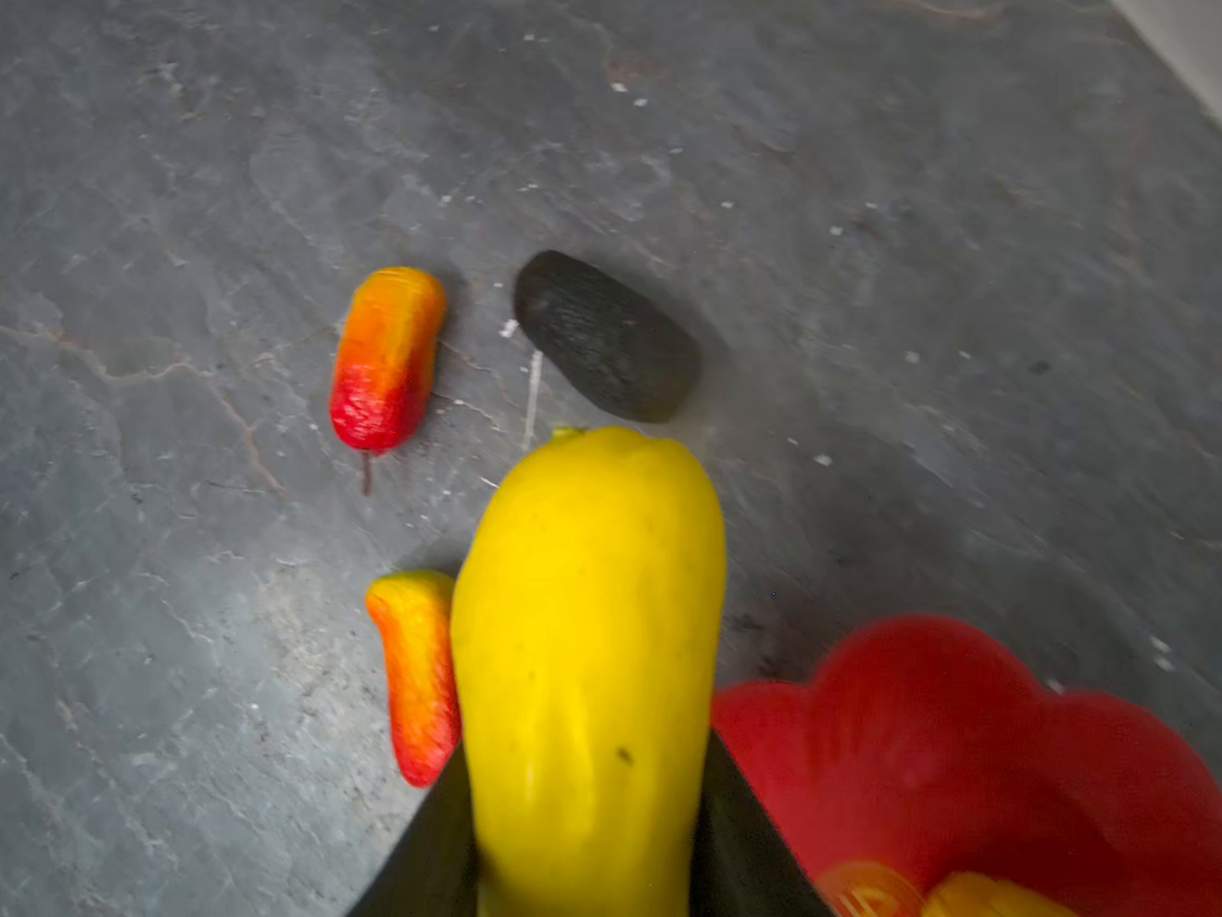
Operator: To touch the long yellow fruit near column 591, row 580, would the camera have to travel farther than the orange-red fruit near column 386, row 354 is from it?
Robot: no
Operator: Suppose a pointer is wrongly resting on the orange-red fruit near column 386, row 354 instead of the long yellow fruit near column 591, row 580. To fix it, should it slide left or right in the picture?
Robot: right
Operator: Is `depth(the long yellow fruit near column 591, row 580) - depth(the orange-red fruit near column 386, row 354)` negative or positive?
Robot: negative
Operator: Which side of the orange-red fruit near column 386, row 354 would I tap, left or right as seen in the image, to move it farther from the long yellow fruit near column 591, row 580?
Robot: right
